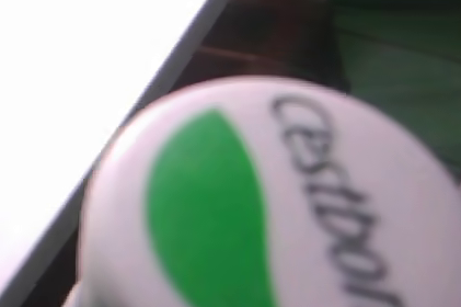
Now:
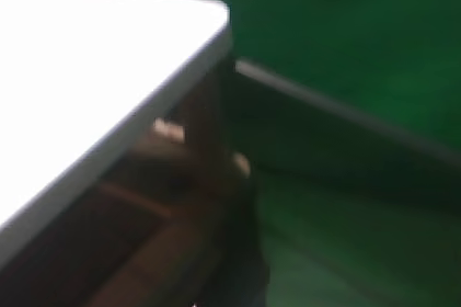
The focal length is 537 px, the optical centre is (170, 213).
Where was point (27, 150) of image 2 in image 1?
[156, 24]
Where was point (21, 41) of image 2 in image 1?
out of view
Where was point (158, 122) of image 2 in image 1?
out of view
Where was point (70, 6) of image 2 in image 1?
out of view
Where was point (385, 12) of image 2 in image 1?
out of view
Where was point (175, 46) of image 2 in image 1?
out of view
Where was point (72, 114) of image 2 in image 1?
out of view
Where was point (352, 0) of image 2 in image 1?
out of view
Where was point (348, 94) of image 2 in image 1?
out of view
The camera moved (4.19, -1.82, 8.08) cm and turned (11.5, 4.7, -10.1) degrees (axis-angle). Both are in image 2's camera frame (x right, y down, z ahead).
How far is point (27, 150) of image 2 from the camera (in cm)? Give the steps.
Match in image 1: (156, 24)
Lens distortion: small
With the camera's turn undone = (156, 24) rotated by (-11.5, -4.7, 10.1) degrees = (136, 134)
Disparity in x = 136 - 27 = 109 px
Pixels from centre = 136 - 170 = -34 px
Depth = (focal length * move right - pixels from centre * move ahead) / disparity = (537 * 4.19 - (-34) * 8.08) / 109 = (2250.03 - (-274.72)) / 109 = 2524.75 / 109 = 23.2 cm
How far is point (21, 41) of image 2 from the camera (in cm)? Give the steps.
Match in image 1: out of view, so can't triangulate
Depth by eye ≈ 32.1 cm
